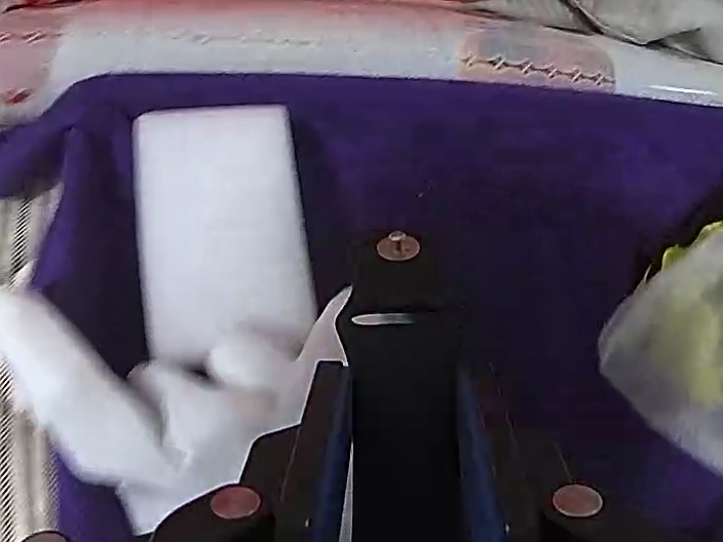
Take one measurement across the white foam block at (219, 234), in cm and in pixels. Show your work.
Actual size ≈ 5.0 cm
Edge pixels: (138, 243), (302, 225)
Size in pixels = √((302 - 138)² + (243 - 225)²) = 165 px
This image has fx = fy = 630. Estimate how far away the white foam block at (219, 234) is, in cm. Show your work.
Distance from the camera = focal length × actual size / size in pixels = 630 × 5.0 / 165 = 19.1 cm
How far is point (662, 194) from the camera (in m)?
0.296
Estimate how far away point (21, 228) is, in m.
0.204
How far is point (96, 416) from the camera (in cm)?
13.5
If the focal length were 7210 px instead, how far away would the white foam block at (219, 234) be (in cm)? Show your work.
Distance from the camera = focal length × actual size / size in pixels = 7210 × 5.0 / 165 = 218.5 cm
